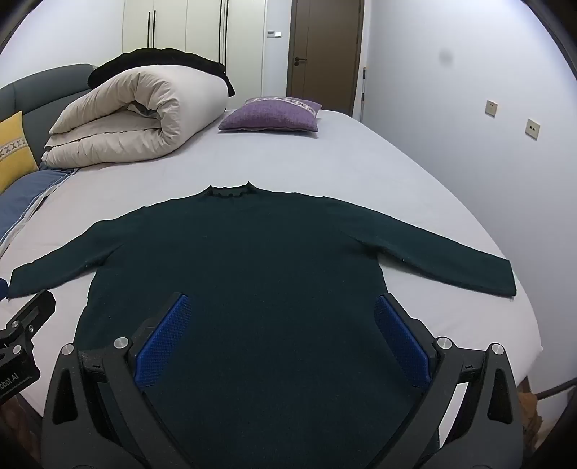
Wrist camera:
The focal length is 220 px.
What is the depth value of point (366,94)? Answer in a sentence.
The camera sees point (366,94) at a depth of 2.243 m.
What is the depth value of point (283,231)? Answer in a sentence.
The camera sees point (283,231) at a depth of 0.387 m.
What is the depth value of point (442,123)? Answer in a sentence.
The camera sees point (442,123) at a depth of 1.167 m.
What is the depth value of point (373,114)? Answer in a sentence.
The camera sees point (373,114) at a depth of 2.172 m.
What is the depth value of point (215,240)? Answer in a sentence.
The camera sees point (215,240) at a depth of 0.368 m.
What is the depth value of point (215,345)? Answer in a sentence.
The camera sees point (215,345) at a depth of 0.230 m.
